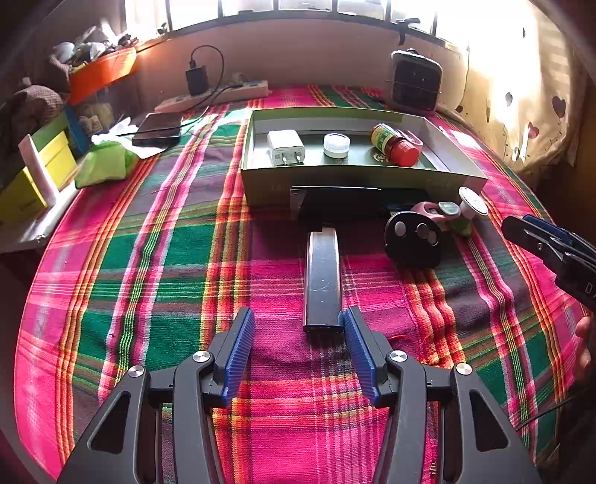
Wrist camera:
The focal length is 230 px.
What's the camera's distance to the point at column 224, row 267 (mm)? 150 millimetres
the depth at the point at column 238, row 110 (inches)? 13.3 inches
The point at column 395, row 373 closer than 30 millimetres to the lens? nope
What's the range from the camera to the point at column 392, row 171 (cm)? 16.2 centimetres
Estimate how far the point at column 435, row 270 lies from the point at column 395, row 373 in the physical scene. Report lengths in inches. 4.2 inches
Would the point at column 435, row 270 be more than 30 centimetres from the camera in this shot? nope
